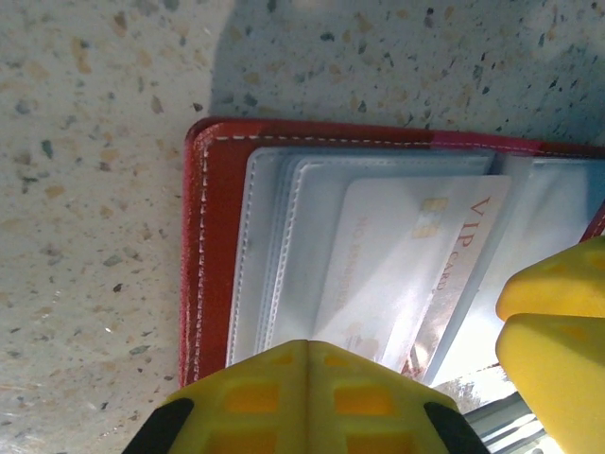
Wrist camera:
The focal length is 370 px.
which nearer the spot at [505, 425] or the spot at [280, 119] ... spot at [280, 119]
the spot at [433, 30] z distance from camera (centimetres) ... 7.9
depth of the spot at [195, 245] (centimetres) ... 7.3
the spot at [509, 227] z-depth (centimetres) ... 11.2
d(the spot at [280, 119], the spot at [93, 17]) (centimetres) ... 3.4
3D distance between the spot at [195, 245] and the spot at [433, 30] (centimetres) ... 6.8
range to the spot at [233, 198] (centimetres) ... 7.1
